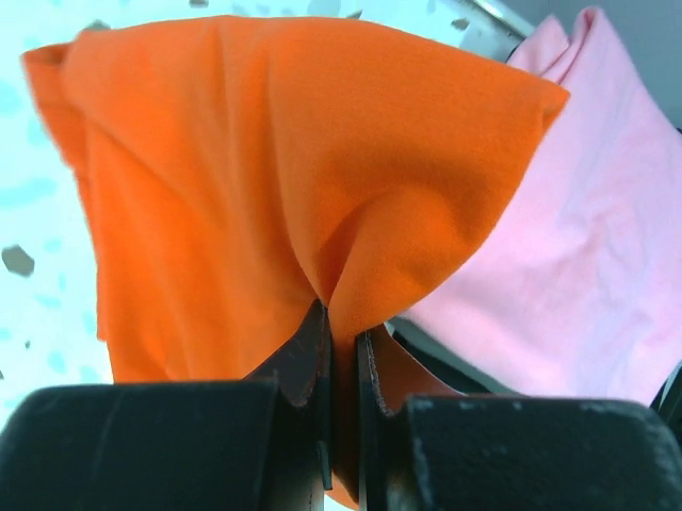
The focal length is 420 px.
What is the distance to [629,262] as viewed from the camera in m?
0.270

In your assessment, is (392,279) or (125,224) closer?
(392,279)

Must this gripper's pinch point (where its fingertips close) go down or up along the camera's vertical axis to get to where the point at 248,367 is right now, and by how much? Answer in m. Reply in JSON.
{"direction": "down", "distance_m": 0.028}

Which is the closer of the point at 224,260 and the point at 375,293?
the point at 375,293

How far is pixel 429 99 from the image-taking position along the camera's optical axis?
11.2 cm

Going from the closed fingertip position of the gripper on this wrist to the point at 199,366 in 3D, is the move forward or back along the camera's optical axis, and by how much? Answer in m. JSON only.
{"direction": "forward", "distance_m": 0.055}

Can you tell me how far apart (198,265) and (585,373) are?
0.739 feet

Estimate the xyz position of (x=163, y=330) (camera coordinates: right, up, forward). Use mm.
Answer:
(-101, -37, 226)

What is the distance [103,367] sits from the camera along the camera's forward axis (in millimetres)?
257

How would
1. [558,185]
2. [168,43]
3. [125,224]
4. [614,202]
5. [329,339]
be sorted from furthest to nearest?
[614,202], [558,185], [125,224], [168,43], [329,339]

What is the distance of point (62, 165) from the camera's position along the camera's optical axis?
0.767ft

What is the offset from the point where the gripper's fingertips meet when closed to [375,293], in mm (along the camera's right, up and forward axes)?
(9, 9, -33)

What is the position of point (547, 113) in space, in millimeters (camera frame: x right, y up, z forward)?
(52, 39, 110)

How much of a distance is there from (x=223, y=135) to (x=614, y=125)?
24.2 cm

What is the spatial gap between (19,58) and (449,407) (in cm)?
28.9

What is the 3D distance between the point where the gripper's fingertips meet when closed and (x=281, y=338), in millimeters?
32

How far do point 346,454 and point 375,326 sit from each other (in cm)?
3.2

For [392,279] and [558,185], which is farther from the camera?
[558,185]

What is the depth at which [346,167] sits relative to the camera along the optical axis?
0.402 feet

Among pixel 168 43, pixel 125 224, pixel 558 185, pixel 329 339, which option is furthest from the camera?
pixel 558 185

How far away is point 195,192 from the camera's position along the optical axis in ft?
0.577

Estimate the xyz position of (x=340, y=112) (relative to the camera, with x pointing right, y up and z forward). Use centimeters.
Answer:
(-0.3, 4.3, 11.9)

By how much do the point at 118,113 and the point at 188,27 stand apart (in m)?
0.050

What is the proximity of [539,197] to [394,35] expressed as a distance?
0.159 m

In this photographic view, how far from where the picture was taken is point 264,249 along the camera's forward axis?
154 millimetres

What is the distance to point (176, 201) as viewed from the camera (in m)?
0.185

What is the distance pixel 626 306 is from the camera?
0.268m
